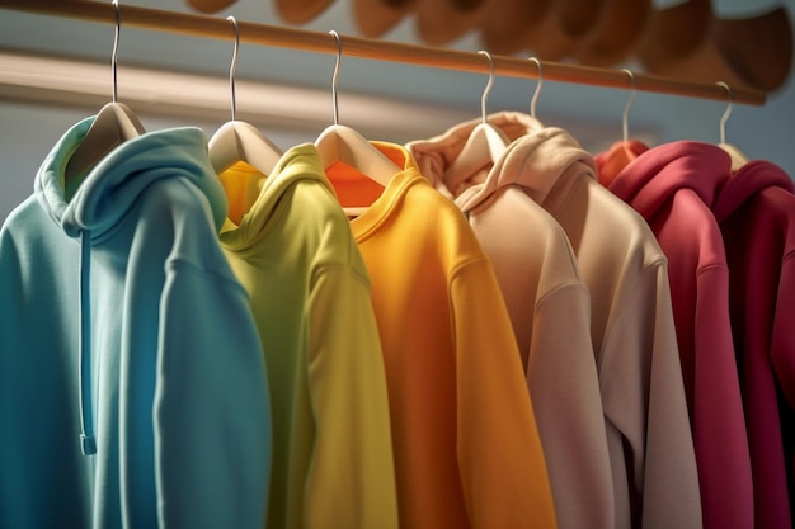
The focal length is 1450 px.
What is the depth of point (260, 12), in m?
2.197
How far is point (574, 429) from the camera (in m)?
1.558
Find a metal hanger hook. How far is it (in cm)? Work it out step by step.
Location: (234, 67)
Opposite edges: (233, 119), (234, 17)
Size in pixels = √((234 - 233)² + (119 - 17)²) = 102 px
Actual size ≈ 12.3 cm
Depth = focal length × actual size / size in pixels = 1450 × 12.3 / 102 = 174.9 cm
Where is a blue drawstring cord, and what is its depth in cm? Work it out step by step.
Location: (85, 346)
Opposite edges: (85, 230), (88, 453)
Size in pixels = √((88 - 85)² + (453 - 230)²) = 223 px
Actual size ≈ 23.4 cm
Depth = focal length × actual size / size in pixels = 1450 × 23.4 / 223 = 152.2 cm
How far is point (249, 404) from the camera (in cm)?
143.7
